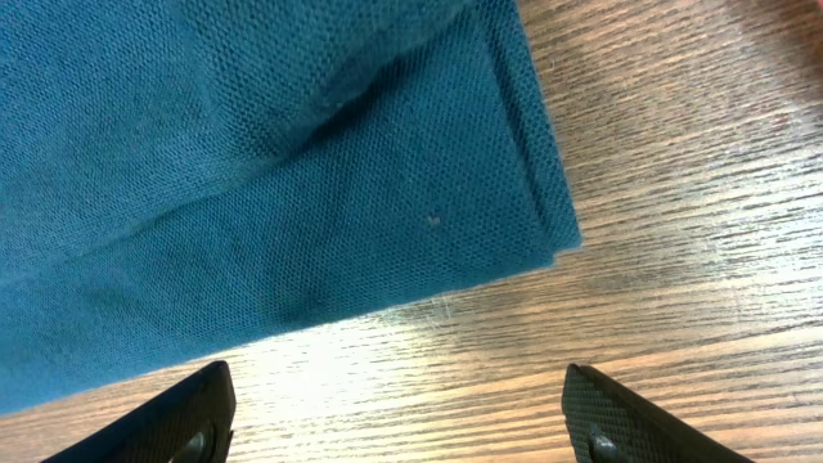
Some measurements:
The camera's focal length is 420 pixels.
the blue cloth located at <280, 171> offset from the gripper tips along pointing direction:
0.9 in
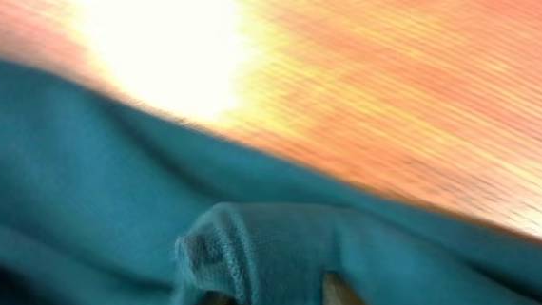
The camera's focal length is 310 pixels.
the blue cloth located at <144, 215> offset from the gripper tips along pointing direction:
1.2 in
